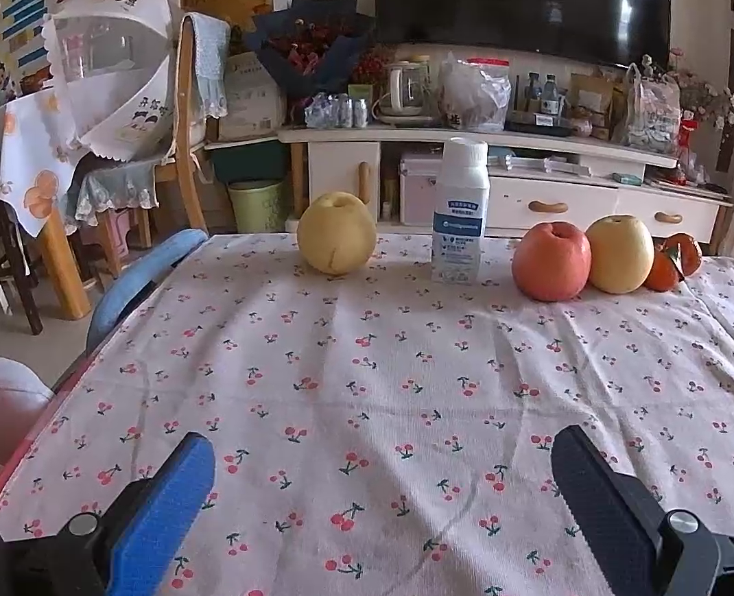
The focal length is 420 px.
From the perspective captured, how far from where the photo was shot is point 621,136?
1261 mm

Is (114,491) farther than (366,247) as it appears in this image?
No

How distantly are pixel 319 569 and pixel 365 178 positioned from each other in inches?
51.41

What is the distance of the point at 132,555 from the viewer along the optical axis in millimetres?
60

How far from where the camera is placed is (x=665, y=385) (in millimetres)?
259

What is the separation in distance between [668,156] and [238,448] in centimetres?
167.1

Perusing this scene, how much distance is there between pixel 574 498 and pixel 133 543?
3.96 inches

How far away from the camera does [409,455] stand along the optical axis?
22.8 cm

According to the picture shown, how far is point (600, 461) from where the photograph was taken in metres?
0.082

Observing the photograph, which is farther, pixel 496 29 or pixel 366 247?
pixel 496 29

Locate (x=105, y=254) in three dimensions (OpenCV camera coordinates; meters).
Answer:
(-1.078, -0.188, 1.489)

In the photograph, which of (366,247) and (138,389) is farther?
(366,247)

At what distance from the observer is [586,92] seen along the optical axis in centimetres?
131.7

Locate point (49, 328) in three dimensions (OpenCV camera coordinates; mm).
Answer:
(-1106, 90, 1153)

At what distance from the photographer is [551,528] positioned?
178 millimetres

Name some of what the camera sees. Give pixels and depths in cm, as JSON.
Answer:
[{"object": "yellow pear", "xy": [335, 232], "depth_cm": 38.8}, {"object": "cherry-print tablecloth", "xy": [389, 418], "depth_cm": 25.4}, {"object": "red apple", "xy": [551, 261], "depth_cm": 34.1}, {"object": "white plastic bottle", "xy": [459, 212], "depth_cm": 36.3}, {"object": "blue chair", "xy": [142, 287], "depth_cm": 40.3}, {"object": "TV cabinet", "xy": [499, 177], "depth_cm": 131.5}]

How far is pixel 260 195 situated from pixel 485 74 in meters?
0.884

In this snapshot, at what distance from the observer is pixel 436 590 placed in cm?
15.6
